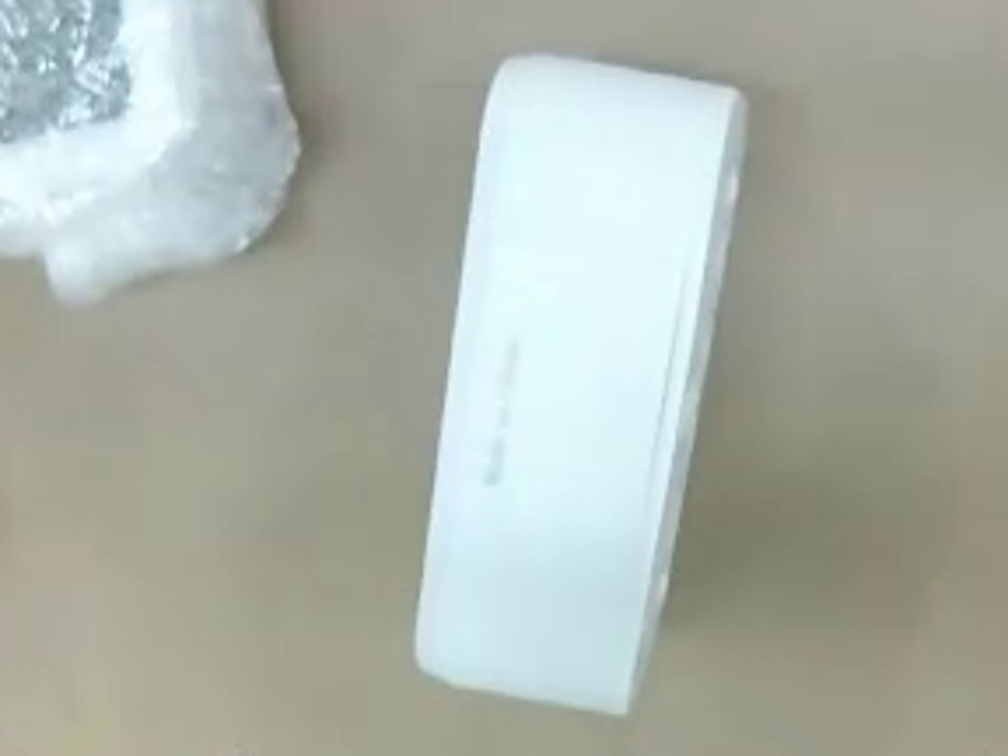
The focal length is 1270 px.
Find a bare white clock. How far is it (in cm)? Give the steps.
Pixel: (579, 376)
Edge pixels: (520, 697), (624, 68)
Size in pixels = √((624 − 520)² + (697 − 68)²) = 638 px
Real size ≈ 12.9 cm
Depth = focal length × real size / size in pixels = 1270 × 12.9 / 638 = 25.7 cm
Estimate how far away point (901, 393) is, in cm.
30.0
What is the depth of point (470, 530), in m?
0.253
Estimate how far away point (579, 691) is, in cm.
26.0
